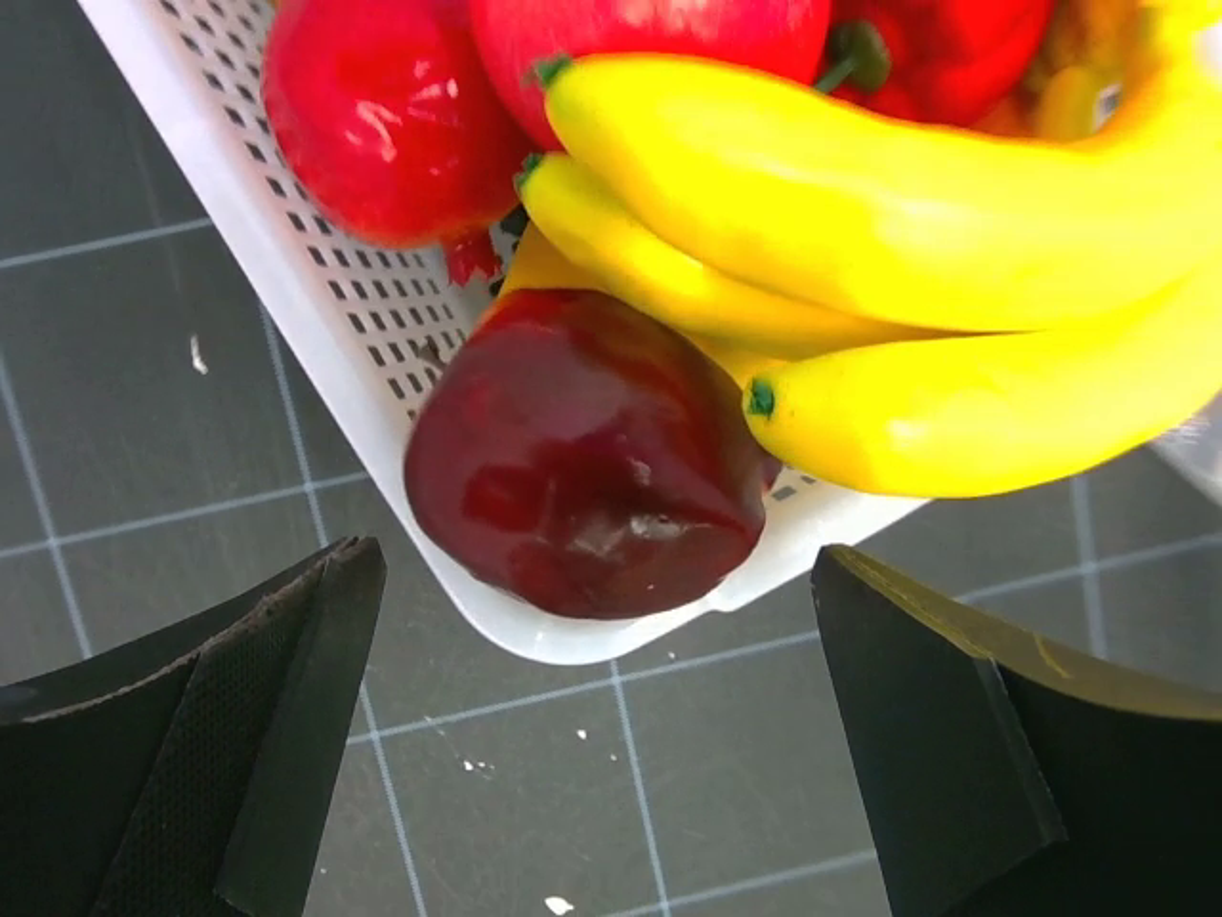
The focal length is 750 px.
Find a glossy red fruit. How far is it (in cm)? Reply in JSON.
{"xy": [774, 37], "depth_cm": 15.3}
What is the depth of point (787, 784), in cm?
32.9
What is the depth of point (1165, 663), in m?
0.334
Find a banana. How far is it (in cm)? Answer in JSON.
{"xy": [999, 411], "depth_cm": 14.2}
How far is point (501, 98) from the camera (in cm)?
16.7
